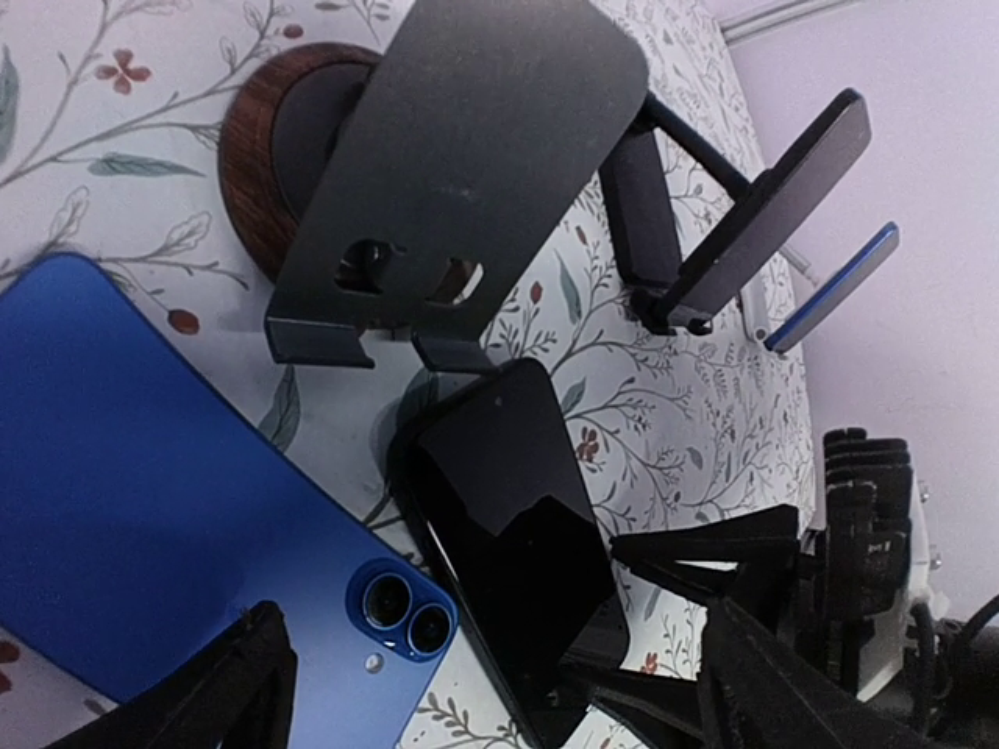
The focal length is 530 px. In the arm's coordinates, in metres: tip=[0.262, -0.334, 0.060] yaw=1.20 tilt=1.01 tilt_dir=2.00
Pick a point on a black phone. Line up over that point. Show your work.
Black phone: pixel (484, 472)
Spot straight below the gripper: (364, 597)
Gap right in the picture ≈ 0.045 m
Gap up in the picture ≈ 0.034 m
Picture right, in the arm's axes = (cos(yaw), sin(yaw)) = (cos(1.20), sin(1.20)) = (0.362, 0.932)
Picture up, in the arm's axes = (-sin(yaw), cos(yaw)) = (-0.932, 0.362)
Move = gap right · picture right + gap up · picture up = 0.045 · (0.362, 0.932) + 0.034 · (-0.932, 0.362) = (-0.015, 0.054) m
New position = tip + move = (0.262, -0.334) + (-0.015, 0.054) = (0.247, -0.280) m
Distance to move = √((-0.015)² + 0.054²) = 0.056 m
Lined up already (within 0.02 m)? 0.056 ≥ 0.02, so no
